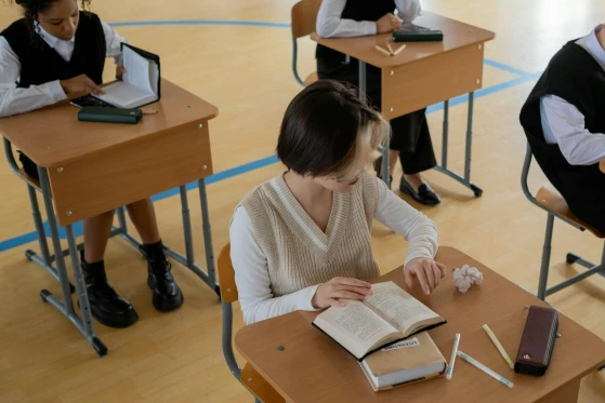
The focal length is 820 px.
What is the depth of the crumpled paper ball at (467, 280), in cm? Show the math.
Edges: (452, 278), (483, 278)
Actual size ≈ 7.3 cm
Apparent size = 483 − 452 = 31 px
Depth = focal length × actual size / apparent size = 820 × 7.3 / 31 = 193.1 cm
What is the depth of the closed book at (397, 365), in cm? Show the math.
Edges: (367, 379), (440, 351)
Actual size ≈ 15.7 cm
Apparent size = √((440 − 367)² + (379 − 351)²) = 78 px
Depth = focal length × actual size / apparent size = 820 × 15.7 / 78 = 165.1 cm
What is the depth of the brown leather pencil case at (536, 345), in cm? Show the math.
Edges: (546, 306), (528, 375)
Actual size ≈ 15.1 cm
Apparent size = √((546 − 528)² + (375 − 306)²) = 71 px
Depth = focal length × actual size / apparent size = 820 × 15.1 / 71 = 174.4 cm
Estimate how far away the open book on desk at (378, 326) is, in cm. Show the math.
Edges: (312, 324), (445, 320)
Actual size ≈ 28.7 cm
Apparent size = √((445 − 312)² + (324 − 320)²) = 133 px
Depth = focal length × actual size / apparent size = 820 × 28.7 / 133 = 176.9 cm
